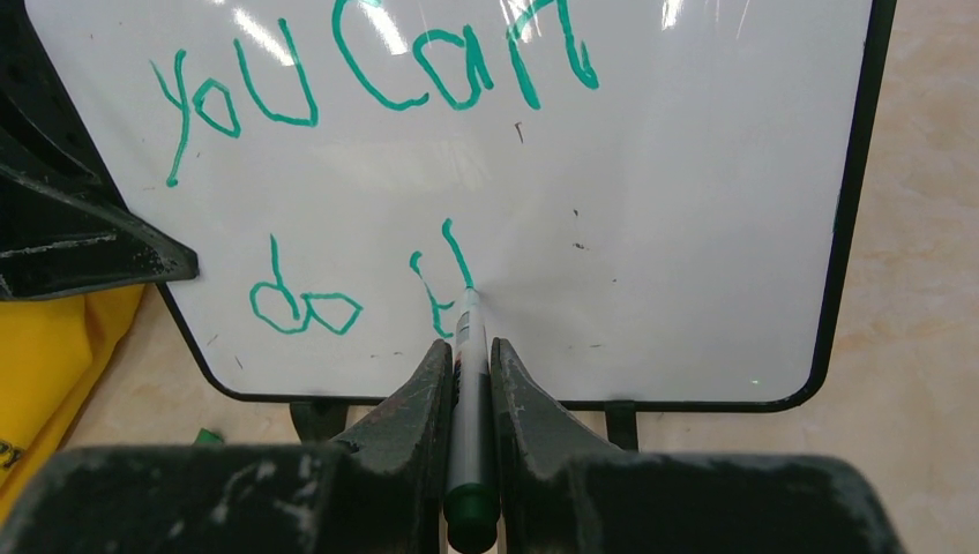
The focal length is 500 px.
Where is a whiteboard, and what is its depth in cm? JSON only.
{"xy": [603, 141], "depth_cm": 17.6}
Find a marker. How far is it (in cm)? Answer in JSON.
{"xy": [470, 507], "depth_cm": 8.6}
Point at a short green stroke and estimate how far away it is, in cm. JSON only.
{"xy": [297, 326], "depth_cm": 24.5}
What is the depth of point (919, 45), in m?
0.308
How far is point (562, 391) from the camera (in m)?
0.230
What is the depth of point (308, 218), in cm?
21.5
